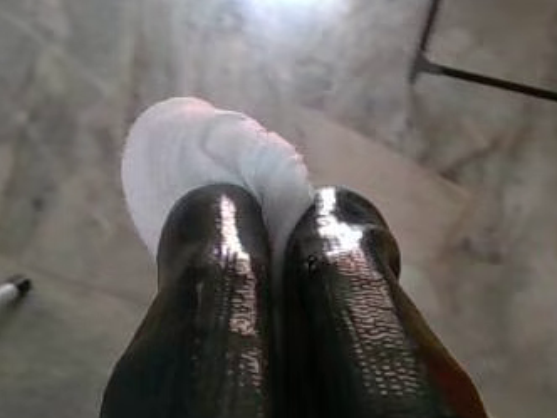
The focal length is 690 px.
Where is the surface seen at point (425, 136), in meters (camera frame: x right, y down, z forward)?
(0.253, -0.126, 1.210)

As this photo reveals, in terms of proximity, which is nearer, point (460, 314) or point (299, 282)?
point (299, 282)

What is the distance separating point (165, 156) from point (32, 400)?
79.5cm

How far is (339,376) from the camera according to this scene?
6.4 centimetres

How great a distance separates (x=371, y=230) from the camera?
83 mm

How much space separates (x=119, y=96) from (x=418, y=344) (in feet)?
3.742

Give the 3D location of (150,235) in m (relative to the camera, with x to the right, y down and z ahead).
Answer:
(-0.022, 0.005, 0.115)

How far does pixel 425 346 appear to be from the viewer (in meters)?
0.066

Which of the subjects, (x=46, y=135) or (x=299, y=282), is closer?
(x=299, y=282)

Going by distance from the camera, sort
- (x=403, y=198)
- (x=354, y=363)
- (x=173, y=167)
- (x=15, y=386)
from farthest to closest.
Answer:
(x=403, y=198)
(x=15, y=386)
(x=173, y=167)
(x=354, y=363)

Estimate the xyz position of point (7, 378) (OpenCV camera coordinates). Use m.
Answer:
(-0.338, 0.212, 0.827)

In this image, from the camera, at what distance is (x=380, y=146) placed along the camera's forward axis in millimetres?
1175

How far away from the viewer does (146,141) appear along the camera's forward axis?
0.425 ft

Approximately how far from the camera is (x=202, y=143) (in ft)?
0.346

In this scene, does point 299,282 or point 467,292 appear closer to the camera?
point 299,282

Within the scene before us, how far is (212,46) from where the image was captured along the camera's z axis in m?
1.276

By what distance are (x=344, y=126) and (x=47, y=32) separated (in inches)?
22.60

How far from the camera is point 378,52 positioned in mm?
1341

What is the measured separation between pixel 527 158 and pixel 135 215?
3.924ft

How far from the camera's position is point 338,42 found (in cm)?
134.1

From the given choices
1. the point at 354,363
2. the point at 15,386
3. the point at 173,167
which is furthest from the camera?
the point at 15,386

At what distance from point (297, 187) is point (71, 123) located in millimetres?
1064

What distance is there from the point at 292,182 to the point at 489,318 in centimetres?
95.2
